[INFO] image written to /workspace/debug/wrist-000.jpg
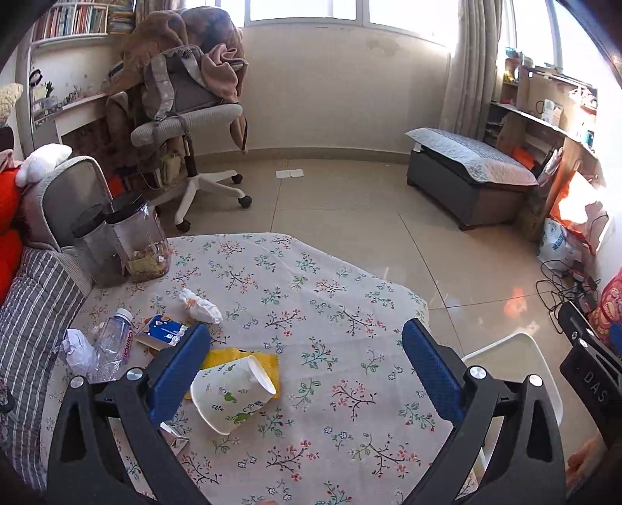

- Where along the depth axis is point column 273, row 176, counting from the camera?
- 1408 mm
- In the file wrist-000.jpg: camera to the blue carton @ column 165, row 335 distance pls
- 267 mm
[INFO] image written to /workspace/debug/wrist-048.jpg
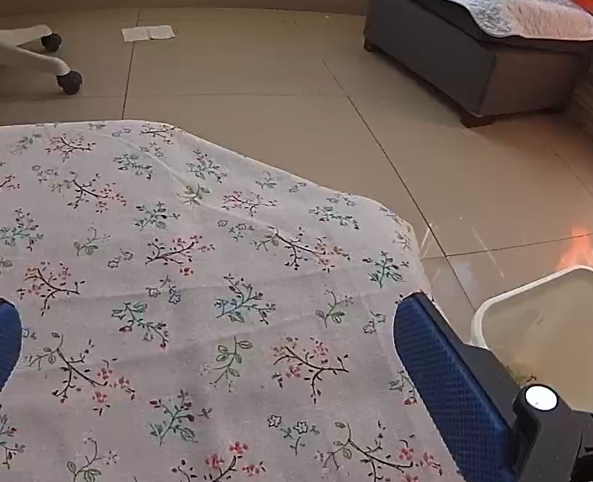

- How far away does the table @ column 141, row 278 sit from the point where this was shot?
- 363 mm
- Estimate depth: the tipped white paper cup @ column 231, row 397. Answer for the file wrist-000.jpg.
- 202 mm
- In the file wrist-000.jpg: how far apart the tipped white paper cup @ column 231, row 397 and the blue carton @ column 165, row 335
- 135 mm
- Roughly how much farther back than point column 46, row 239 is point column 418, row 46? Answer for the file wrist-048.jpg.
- 890 mm
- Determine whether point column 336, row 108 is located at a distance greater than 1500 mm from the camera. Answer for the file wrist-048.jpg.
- Nope
